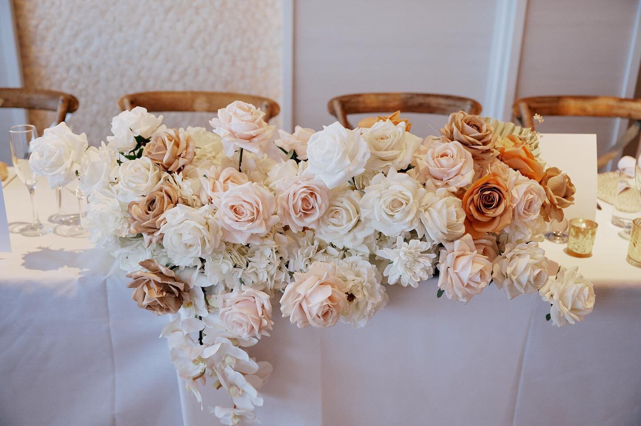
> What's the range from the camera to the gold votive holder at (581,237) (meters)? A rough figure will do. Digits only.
1.6
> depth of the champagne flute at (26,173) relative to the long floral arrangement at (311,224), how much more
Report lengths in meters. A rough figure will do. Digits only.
0.3
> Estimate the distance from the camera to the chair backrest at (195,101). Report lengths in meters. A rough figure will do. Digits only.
2.4
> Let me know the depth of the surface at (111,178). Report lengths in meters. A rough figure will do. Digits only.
1.4
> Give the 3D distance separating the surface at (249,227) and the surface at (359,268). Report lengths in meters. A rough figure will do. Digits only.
0.2
